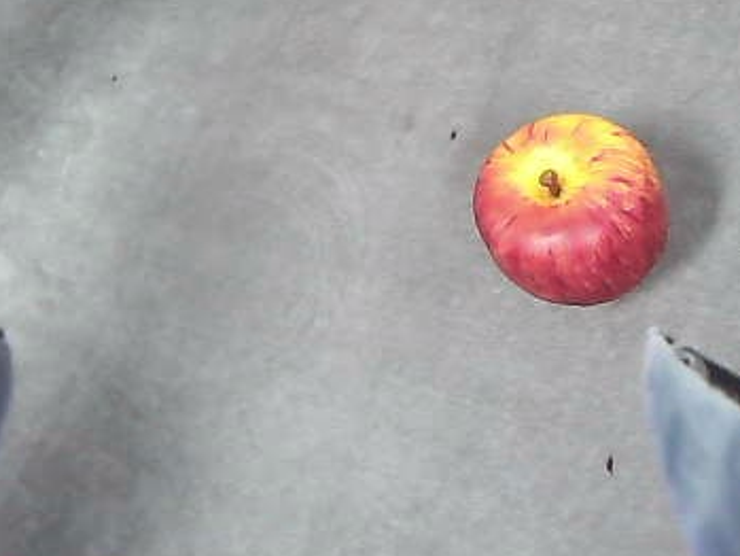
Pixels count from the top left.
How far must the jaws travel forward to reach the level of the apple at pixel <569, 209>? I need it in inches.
About 8.1 inches
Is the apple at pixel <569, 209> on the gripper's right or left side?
Right
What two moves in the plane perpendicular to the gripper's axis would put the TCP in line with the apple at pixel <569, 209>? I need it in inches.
Right 3.2 inches / down 2.6 inches
